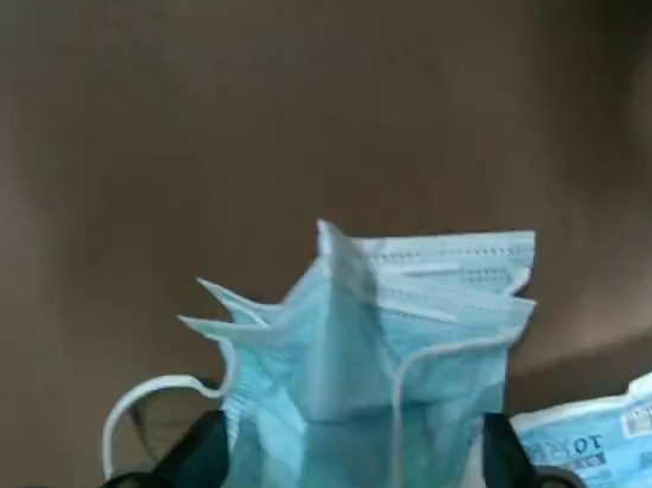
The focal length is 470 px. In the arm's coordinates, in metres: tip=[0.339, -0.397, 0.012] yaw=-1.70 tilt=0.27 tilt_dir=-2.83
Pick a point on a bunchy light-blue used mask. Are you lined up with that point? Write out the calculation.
Bunchy light-blue used mask: pixel (363, 379)
Where the gripper would land: (357, 422)
Error right in the image ≈ 0.001 m
Error up in the image ≈ 0.022 m
Image right, in the arm's axes = (cos(yaw), sin(yaw)) = (cos(-1.70), sin(-1.70)) = (-0.129, -0.992)
Image up, in the arm's axes = (-sin(yaw), cos(yaw)) = (0.992, -0.129)
Move = error right × image right + error up × image up = 0.001 × (-0.129, -0.992) + 0.022 × (0.992, -0.129) = (0.022, -0.004) m
Goal = tip + move = (0.339, -0.397) + (0.022, -0.004) = (0.361, -0.401) m
Distance to move = √(0.022² + (-0.004)²) = 0.022 m
Lined up (within 0.02 m)? 0.022 ≥ 0.02, so no
